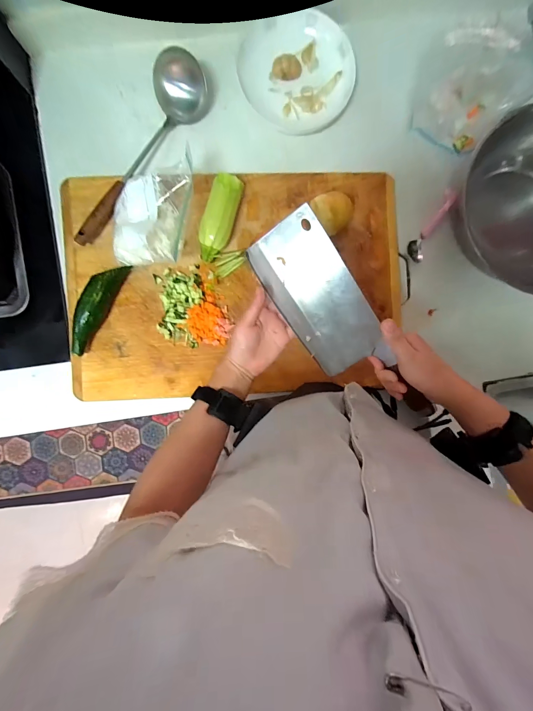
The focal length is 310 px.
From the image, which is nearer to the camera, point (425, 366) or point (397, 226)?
point (425, 366)

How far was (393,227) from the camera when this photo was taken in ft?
1.763

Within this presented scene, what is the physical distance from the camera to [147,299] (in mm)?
518

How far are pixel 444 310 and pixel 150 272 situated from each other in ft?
1.703

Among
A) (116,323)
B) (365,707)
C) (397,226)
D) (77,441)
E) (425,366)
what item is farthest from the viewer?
(77,441)

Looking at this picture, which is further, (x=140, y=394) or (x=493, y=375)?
(x=493, y=375)

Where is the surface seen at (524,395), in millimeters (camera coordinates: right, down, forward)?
(676, 104, 821)

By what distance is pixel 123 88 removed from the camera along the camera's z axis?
0.527m

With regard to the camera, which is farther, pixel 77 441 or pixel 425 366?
pixel 77 441

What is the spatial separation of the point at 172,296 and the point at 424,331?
1.502 ft

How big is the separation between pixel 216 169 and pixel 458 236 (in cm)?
44.4

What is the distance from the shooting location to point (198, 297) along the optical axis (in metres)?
0.498

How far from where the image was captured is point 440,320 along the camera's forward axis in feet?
1.891

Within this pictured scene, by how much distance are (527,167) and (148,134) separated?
631 millimetres

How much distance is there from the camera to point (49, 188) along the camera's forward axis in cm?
53.5

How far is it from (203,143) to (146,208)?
0.184 m

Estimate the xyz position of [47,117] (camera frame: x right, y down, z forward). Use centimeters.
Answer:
(-37.2, -40.4, 53.2)

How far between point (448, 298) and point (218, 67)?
1.804 ft

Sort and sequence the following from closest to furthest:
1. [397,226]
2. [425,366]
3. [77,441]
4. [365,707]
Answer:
[365,707]
[425,366]
[397,226]
[77,441]

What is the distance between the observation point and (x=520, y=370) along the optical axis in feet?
1.925

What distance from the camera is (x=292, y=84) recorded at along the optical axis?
541 mm

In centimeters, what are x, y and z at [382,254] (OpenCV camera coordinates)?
(19.8, -17.3, 53.6)

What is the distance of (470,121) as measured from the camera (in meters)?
0.531
